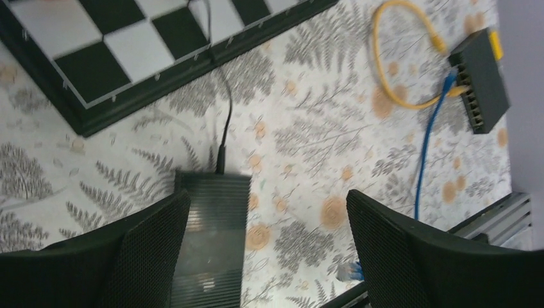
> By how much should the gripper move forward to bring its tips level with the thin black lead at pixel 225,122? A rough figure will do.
Around 0.12 metres.
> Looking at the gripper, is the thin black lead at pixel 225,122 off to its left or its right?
Left.
